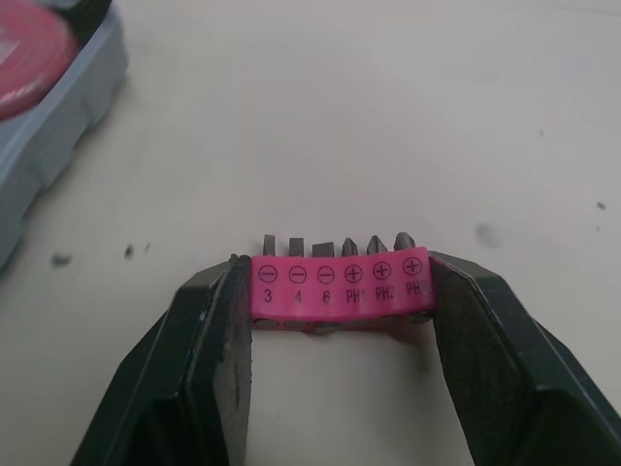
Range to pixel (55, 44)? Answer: Roughly 4.4 in.
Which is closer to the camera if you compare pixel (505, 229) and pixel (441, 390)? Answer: Pixel (441, 390).
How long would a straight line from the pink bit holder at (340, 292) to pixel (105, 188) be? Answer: Roughly 3.2 in.
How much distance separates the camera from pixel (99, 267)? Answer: Roughly 4.1 in.
